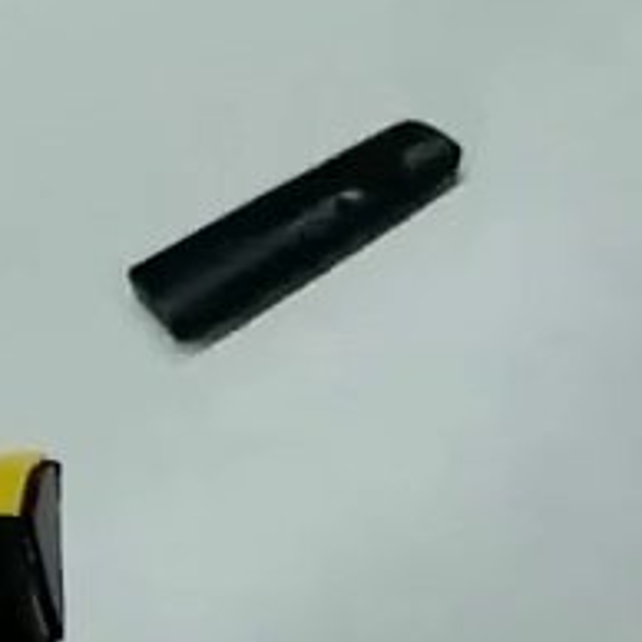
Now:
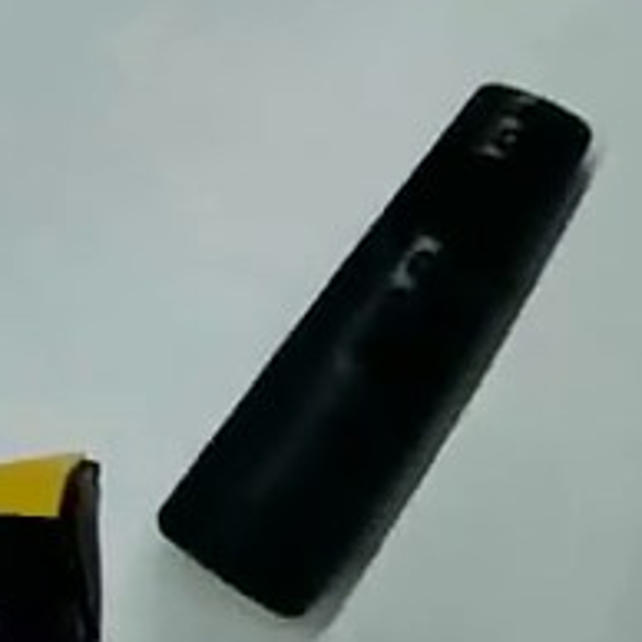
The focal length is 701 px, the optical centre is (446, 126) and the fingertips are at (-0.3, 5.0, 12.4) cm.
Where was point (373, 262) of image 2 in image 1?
[301, 198]
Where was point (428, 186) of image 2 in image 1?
[356, 165]
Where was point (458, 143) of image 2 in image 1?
[383, 149]
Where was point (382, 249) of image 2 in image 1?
[315, 188]
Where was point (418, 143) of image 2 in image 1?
[356, 137]
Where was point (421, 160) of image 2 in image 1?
[354, 145]
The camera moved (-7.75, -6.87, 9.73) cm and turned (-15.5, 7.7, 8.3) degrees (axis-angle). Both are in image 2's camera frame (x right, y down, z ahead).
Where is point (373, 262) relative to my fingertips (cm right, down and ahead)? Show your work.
Same point in image 1: (301, 198)
Lens distortion: small
Corrected for the turn = (301, 198) rotated by (15.5, -7.7, -8.3) degrees = (197, 35)
Parallax in y = 35 - 262 = -227 px
Pixels from centre = 35 - 126 = -91 px
Depth = (focal length × move down - pixels from centre × move ahead) / parallax = (701 × (-6.87) - (-91) × 9.73) / (-227) = (-4815.87 - (-885.43)) / (-227) = -3930.44 / (-227) = 17.3 cm
Right of the camera = (x - centre x) × depth / focal length = (373 - 446) × 17.3 / 701 = -1.8 cm
Down from the camera = (y - centre y) × depth / focal length = (262 - 126) × 17.3 / 701 = 3.4 cm
From the fingertips = (right, down, depth) - fingertips = (-1.8, 3.4, 17.3) - (-0.3, 5.0, 12.4) = (-1.5, -1.6, 4.9) cm
Between the fingers? no
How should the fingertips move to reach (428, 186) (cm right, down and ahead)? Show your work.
Same point in image 1: (356, 165)
Lens distortion: small
Corrected for the turn = (356, 165) rotated by (15.5, -7.7, -8.3) degrees = (248, -8)
Parallax in y = -8 - 186 = -194 px
Pixels from centre = -8 - 126 = -134 px
Depth = (focal length × move down - pixels from centre × move ahead) / parallax = (701 × (-6.87) - (-134) × 9.73) / (-194) = (-4815.87 - (-1303.82)) / (-194) = -3512.05 / (-194) = 18.1 cm
Right of the camera = (x - centre x) × depth / focal length = (428 - 446) × 18.1 / 701 = -0.5 cm
Down from the camera = (y - centre y) × depth / focal length = (186 - 126) × 18.1 / 701 = 1.5 cm
From the fingertips = (right, down, depth) - fingertips = (-0.5, 1.5, 18.1) - (-0.3, 5.0, 12.4) = (-0.2, -3.5, 5.7) cm
Between the fingers? no
